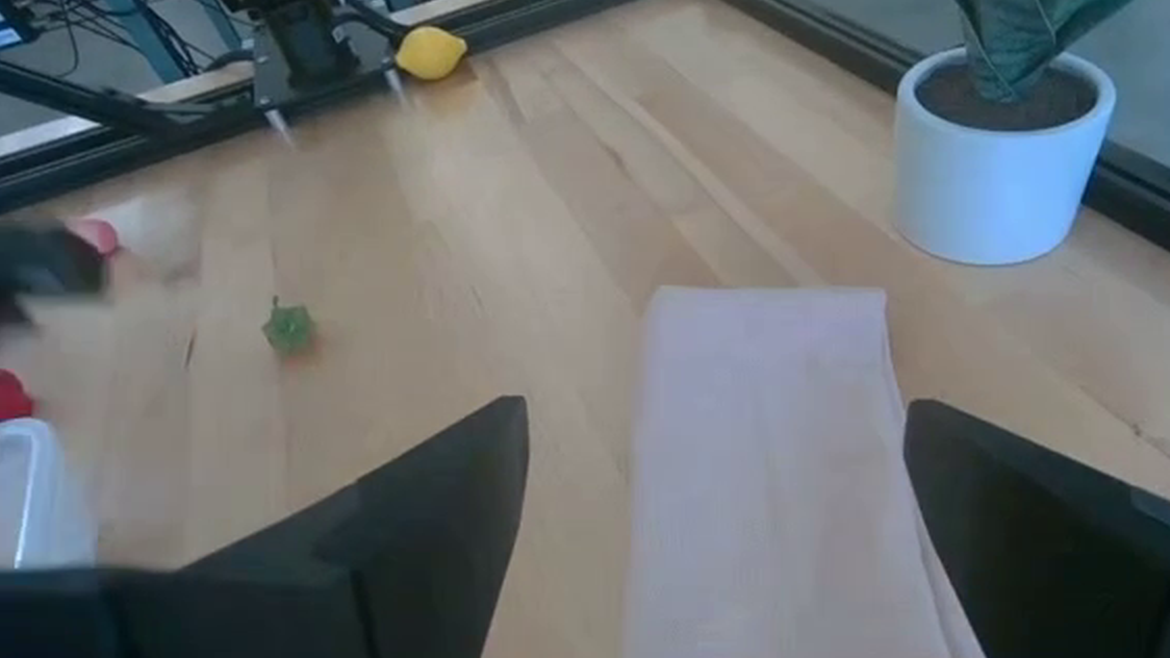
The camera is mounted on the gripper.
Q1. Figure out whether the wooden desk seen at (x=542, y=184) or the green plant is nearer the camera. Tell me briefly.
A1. Closer: the green plant

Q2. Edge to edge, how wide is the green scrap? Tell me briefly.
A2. Close to 1.1 in.

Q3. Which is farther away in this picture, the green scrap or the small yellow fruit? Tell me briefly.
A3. The small yellow fruit lies farther out.

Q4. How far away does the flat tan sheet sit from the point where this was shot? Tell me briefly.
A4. Maybe 10.6 in.

